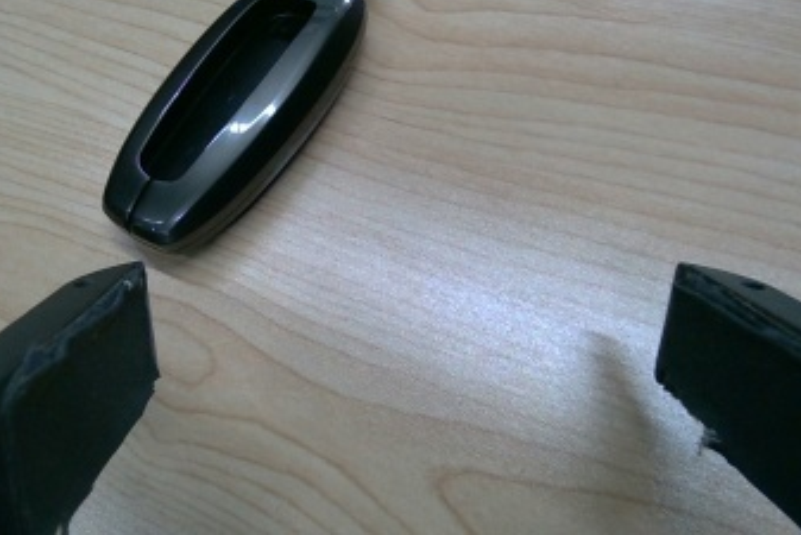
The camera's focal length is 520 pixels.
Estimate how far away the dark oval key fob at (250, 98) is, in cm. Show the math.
Actual size ≈ 3.8 cm
Endpoints: (191, 51), (303, 140)
Size in pixels = √((303 − 191)² + (140 − 51)²) = 143 px
Distance from the camera = focal length × actual size ÷ size in pixels = 520 × 3.8 ÷ 143 = 13.8 cm
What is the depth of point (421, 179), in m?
0.132
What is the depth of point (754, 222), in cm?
11.6
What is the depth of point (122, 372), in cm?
7.6
